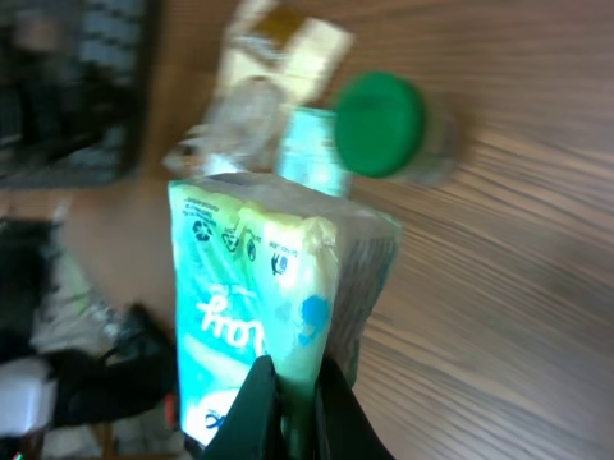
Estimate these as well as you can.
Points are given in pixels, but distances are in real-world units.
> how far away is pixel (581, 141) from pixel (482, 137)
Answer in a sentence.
Pixel (482, 137) and pixel (581, 141) are 0.061 m apart.
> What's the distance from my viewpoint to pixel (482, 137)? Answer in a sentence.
Measured from the camera, pixel (482, 137) is 0.292 m away.
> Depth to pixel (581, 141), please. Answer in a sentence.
Along the camera's viewing axis, pixel (581, 141) is 0.251 m out.
